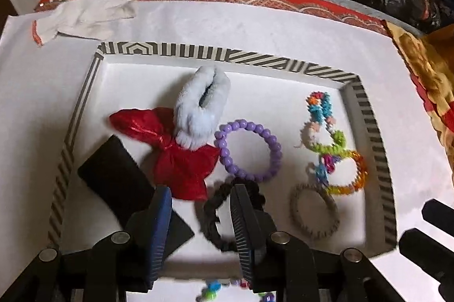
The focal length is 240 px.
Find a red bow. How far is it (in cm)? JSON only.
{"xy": [182, 170], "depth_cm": 20.1}
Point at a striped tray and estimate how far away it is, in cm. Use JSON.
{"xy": [381, 232], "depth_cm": 19.6}
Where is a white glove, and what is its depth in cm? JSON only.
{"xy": [85, 16], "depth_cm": 30.8}
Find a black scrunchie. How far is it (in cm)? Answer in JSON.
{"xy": [209, 213], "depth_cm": 19.8}
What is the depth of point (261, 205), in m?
0.210
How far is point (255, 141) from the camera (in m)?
0.249
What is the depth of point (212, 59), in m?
0.269
